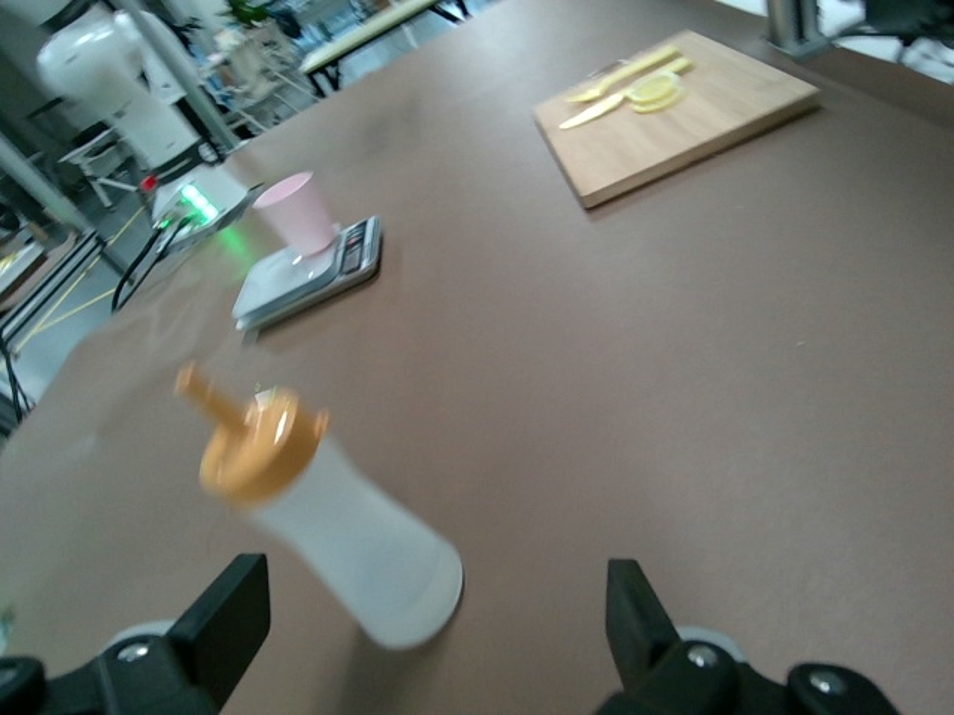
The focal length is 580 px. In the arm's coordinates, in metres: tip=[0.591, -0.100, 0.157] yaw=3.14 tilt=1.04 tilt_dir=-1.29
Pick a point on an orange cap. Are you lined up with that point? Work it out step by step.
Orange cap: pixel (263, 446)
Spot straight below the gripper: below the picture
Error right in the picture ≈ -0.092 m
Error up in the picture ≈ 0.081 m
Picture right, in the arm's axes = (cos(yaw), sin(yaw)) = (cos(3.14), sin(3.14)) = (-1.000, 0.002)
Picture up, in the arm's axes = (-sin(yaw), cos(yaw)) = (-0.002, -1.000)
Move = error right × picture right + error up × picture up = -0.092 × (-1.000, 0.002) + 0.081 × (-0.002, -1.000) = (0.092, -0.081) m
Goal = tip + move = (0.591, -0.100) + (0.092, -0.081) = (0.683, -0.181) m
Distance to move = √(0.092² + (-0.081)²) = 0.123 m
Lined up (within 0.02 m)? 0.123 ≥ 0.02, so no
